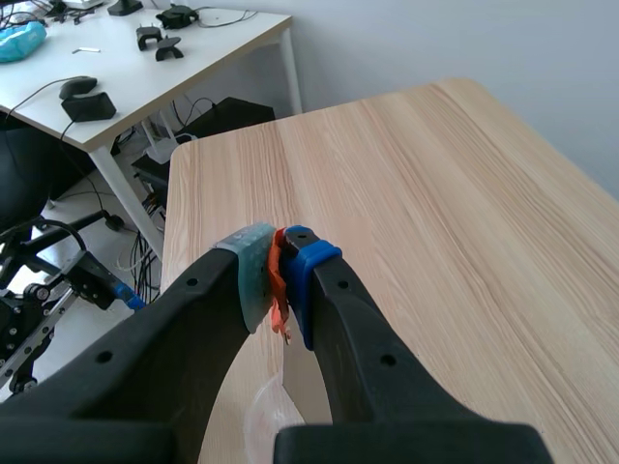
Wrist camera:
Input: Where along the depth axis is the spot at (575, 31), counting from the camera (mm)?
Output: It's roughly 721mm from the lens.
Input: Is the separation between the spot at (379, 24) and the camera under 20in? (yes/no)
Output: no
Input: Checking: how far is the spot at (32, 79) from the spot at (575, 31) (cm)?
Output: Roughly 135.0cm in a straight line.
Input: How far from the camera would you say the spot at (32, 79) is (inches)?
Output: Depth: 41.7in.
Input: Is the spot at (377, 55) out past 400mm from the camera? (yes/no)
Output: yes
